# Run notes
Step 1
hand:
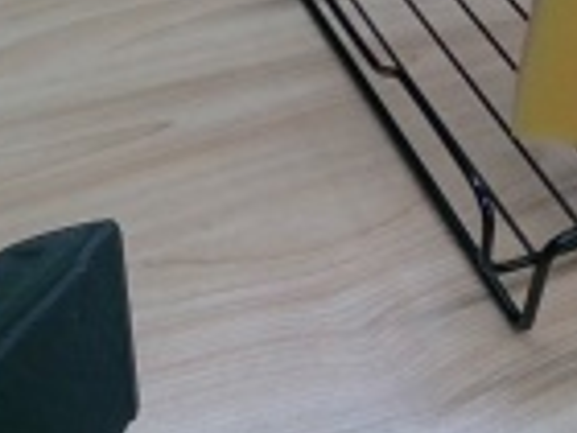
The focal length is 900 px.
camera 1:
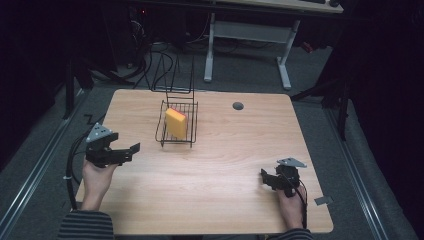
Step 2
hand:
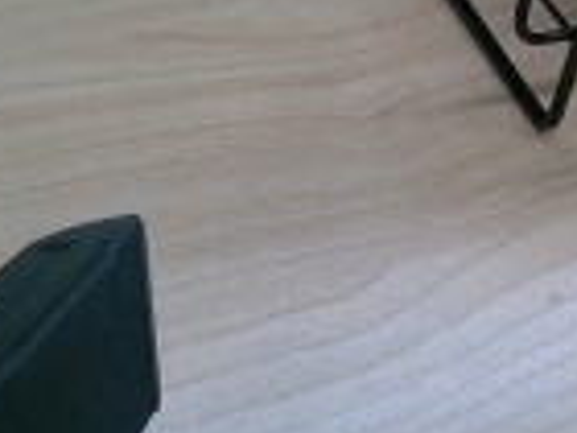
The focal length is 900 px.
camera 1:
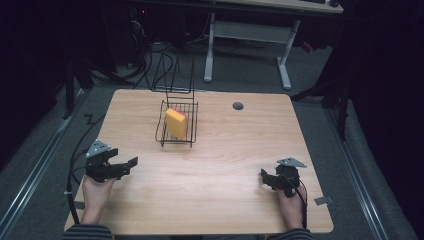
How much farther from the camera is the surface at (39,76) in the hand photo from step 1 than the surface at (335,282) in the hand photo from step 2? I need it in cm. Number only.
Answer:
13.1
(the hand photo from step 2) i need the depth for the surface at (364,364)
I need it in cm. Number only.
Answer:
19.6
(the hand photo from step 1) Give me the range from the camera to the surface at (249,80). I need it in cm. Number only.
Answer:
33.8
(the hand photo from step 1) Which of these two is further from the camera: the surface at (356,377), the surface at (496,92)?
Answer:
surface at (496,92)
